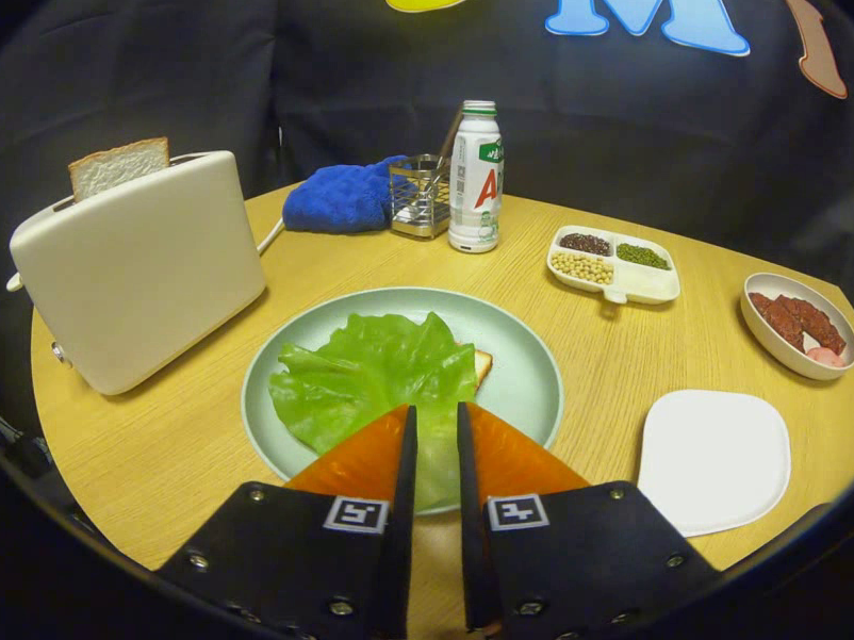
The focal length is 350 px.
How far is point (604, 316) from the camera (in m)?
0.313
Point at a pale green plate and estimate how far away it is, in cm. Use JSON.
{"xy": [523, 383], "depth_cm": 22.3}
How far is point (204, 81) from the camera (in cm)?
67.5
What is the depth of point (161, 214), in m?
0.190
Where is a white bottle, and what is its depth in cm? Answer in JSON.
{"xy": [476, 158], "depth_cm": 37.4}
